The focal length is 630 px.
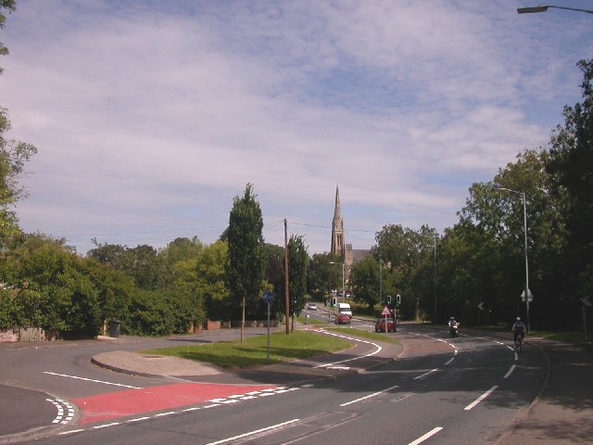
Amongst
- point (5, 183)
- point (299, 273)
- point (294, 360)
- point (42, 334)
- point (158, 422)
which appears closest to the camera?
point (158, 422)

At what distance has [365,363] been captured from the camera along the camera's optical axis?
25734 mm

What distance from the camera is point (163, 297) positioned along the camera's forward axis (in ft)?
150

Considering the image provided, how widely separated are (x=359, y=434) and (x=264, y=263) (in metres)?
24.0

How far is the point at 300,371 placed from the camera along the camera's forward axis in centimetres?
2181

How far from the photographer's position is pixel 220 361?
23.0 m

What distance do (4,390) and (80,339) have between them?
21322 mm

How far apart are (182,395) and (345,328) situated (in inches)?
1647

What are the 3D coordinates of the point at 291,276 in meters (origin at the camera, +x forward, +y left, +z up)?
(53.97, 0.44, -4.67)

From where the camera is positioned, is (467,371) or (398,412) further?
(467,371)

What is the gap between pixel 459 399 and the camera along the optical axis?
47.5 ft

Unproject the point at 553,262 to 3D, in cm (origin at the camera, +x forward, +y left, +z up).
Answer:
(4738, -1944, -305)

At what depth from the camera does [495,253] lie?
58.2 meters

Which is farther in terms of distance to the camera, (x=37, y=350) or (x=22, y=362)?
(x=37, y=350)

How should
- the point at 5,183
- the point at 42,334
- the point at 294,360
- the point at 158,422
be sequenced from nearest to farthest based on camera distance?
1. the point at 158,422
2. the point at 5,183
3. the point at 294,360
4. the point at 42,334

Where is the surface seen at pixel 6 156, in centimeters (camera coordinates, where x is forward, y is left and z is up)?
(2016, 934, 213)

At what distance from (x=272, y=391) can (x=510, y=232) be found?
45272 millimetres

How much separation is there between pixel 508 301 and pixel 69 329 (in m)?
40.4

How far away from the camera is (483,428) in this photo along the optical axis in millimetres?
10805

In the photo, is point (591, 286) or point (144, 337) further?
point (144, 337)

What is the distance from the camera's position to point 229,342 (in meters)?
33.6

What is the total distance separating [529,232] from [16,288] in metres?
40.2

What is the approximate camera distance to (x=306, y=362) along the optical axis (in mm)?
25141
